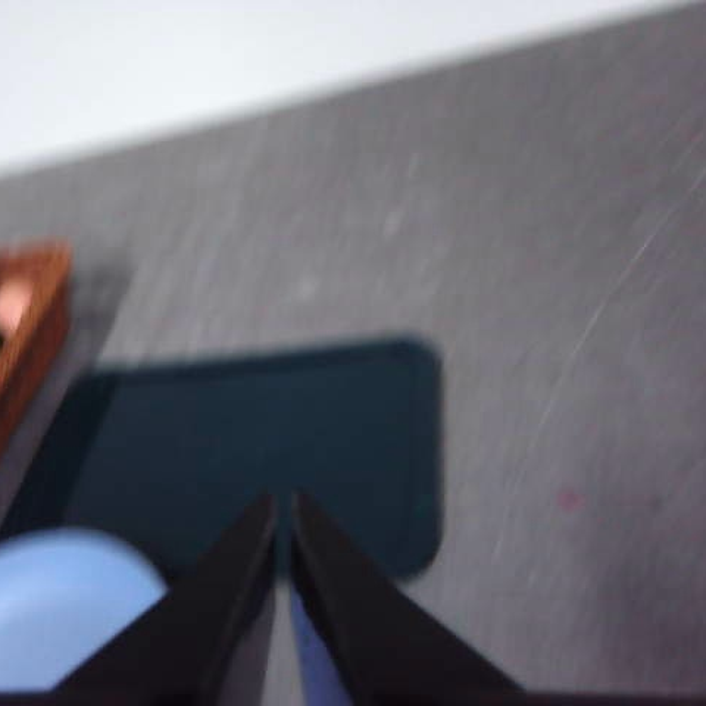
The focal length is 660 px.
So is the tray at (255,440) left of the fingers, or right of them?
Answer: left
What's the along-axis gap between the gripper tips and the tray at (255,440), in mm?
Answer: 250
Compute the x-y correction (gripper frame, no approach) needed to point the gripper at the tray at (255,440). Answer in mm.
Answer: 15 left, 124 down
